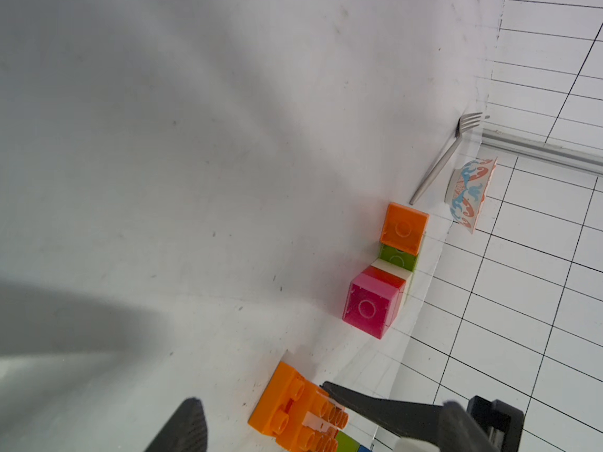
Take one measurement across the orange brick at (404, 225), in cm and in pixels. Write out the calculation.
Actual size ≈ 3.4 cm
Edges: (398, 249), (409, 207)
Size in pixels = sqrt((409 - 398)^2 + (249 - 207)^2) = 43 px
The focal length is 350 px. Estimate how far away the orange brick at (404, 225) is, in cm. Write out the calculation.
Distance = focal length * actual size / size in pixels = 350 * 3.4 / 43 = 27.7 cm
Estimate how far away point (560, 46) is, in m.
0.556
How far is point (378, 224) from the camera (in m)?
0.285
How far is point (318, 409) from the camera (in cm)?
19.7
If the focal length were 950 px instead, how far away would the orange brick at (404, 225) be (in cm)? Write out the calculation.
Distance = focal length * actual size / size in pixels = 950 * 3.4 / 43 = 75.1 cm
